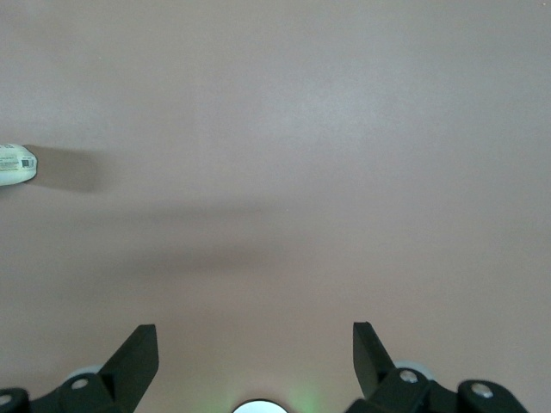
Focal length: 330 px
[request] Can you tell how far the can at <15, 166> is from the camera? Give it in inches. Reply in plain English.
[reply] The estimated depth of the can at <15, 166> from the camera is 23 in.
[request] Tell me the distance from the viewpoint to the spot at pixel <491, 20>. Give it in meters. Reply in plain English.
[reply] In camera coordinates, the spot at pixel <491, 20> has a depth of 0.58 m.
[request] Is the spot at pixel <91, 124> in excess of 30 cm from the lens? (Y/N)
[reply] Y
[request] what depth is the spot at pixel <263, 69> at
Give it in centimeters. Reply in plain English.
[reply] The camera is separated from the spot at pixel <263, 69> by 60 cm.
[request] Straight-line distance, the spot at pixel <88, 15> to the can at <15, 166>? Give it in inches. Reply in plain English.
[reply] The distance of the spot at pixel <88, 15> from the can at <15, 166> is about 12 in.
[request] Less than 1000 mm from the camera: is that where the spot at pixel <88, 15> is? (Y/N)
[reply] Y
